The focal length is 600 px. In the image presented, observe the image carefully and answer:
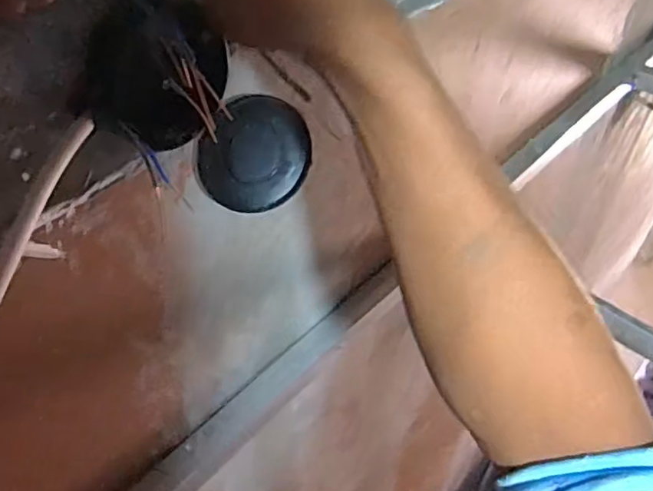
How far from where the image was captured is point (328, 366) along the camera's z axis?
0.726 m

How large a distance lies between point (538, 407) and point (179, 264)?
0.960 feet

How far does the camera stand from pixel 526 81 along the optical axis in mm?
851

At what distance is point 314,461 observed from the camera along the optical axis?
37.44 inches

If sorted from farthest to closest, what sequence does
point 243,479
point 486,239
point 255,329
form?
point 243,479
point 255,329
point 486,239

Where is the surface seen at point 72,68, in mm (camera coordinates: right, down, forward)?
(-140, -97, 321)

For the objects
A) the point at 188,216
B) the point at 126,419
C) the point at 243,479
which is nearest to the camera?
the point at 188,216

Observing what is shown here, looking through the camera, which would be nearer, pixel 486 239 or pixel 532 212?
pixel 486 239

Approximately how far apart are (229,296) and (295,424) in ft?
1.052

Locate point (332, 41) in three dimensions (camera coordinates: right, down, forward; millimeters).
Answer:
(2, -85, 253)

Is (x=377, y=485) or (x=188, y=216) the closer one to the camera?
(x=188, y=216)

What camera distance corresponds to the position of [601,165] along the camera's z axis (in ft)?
4.779

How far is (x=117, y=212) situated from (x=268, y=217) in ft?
0.556

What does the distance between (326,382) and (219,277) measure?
30.6 centimetres

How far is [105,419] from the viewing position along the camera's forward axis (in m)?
0.493

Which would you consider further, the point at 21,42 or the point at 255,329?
the point at 255,329

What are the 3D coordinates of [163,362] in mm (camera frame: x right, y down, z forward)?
(-145, 103, 513)

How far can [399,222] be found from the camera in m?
0.285

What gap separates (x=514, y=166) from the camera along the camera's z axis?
945mm

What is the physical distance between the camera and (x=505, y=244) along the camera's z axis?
273 millimetres

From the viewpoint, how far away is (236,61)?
1.395ft

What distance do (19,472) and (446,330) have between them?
370 millimetres

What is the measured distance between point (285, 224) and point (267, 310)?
0.339 ft
